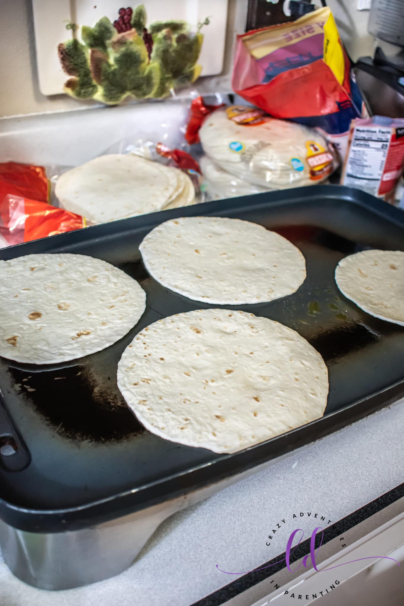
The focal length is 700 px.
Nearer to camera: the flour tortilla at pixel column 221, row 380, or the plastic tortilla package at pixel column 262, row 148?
The flour tortilla.
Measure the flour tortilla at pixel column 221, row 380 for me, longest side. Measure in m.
0.212 m.
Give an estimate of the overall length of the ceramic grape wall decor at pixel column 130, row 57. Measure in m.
0.193 m.
